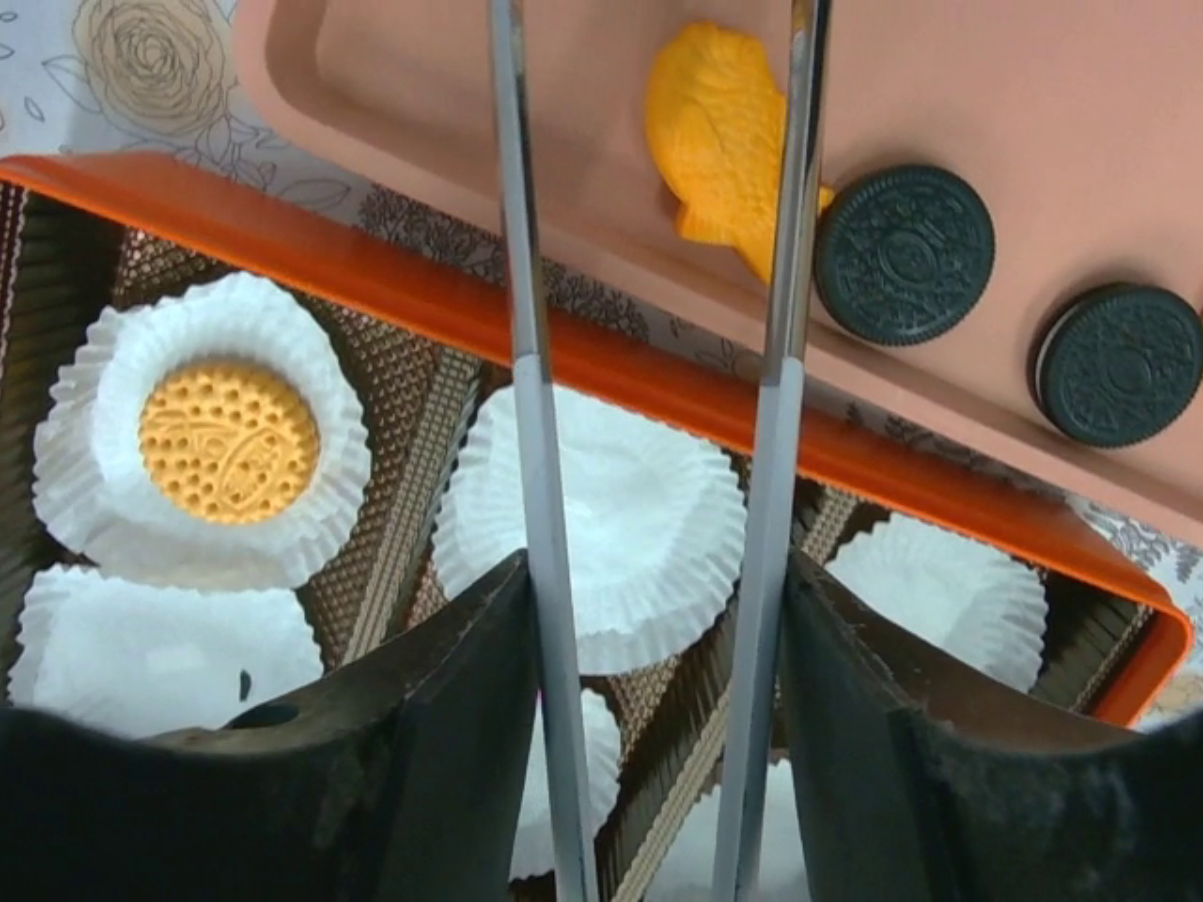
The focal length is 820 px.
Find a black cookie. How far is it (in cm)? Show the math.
Position in the image: (905, 243)
Edges: (904, 166), (904, 344)
Size in pixels = 344 − 166 = 178 px
Real size ≈ 4.5 cm
Depth = focal length × real size / size in pixels = 820 × 4.5 / 178 = 20.7 cm
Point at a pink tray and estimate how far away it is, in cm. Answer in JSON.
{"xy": [1177, 136], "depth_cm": 21.1}
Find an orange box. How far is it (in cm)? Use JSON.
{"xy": [141, 192], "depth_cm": 17.6}
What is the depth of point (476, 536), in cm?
25.0
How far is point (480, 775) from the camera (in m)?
0.097
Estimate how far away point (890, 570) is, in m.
0.267
